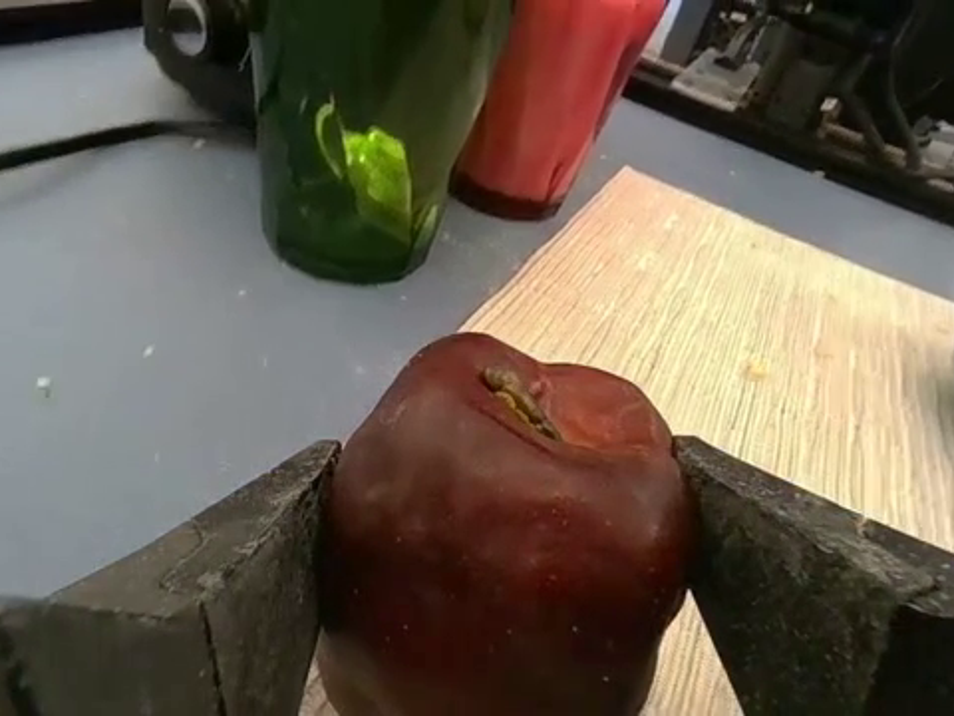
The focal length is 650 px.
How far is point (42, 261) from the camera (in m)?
0.207
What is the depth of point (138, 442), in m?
0.163
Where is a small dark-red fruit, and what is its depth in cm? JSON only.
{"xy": [505, 520], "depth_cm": 8.0}
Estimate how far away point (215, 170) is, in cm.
27.4
